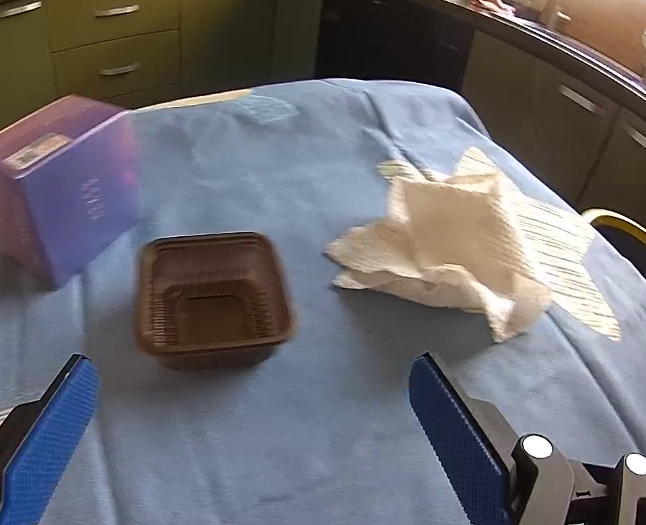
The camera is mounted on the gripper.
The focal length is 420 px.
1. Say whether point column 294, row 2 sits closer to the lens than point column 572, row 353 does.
no
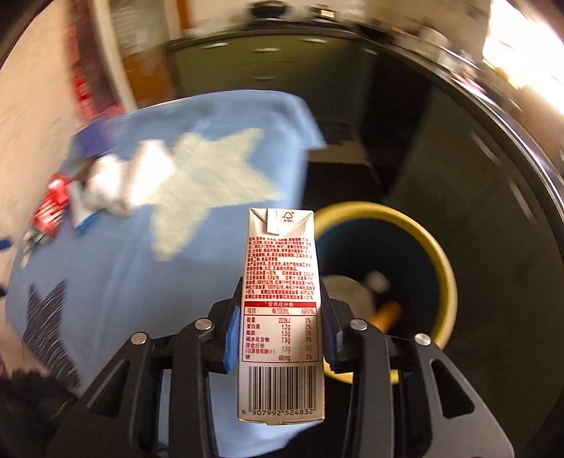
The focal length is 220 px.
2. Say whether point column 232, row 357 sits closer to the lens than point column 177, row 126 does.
yes
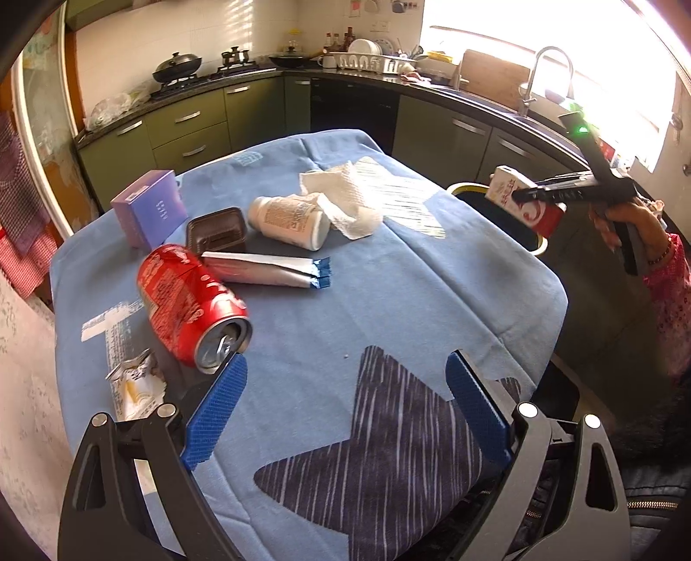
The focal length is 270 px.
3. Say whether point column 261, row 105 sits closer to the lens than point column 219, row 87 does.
no
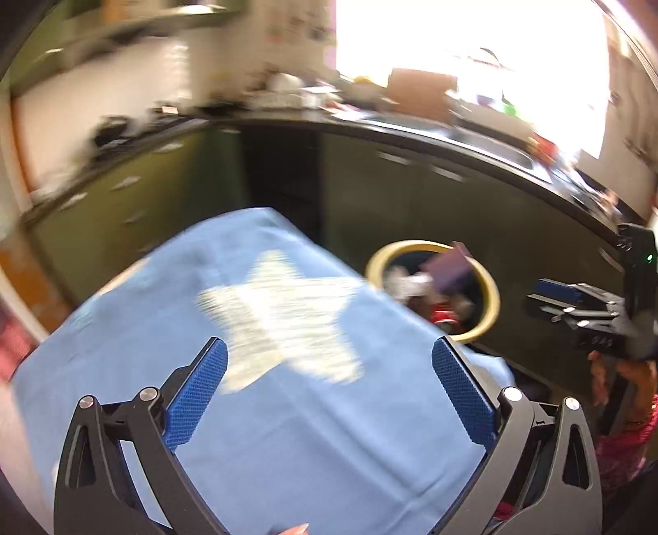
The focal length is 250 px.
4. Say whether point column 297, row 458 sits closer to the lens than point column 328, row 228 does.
yes
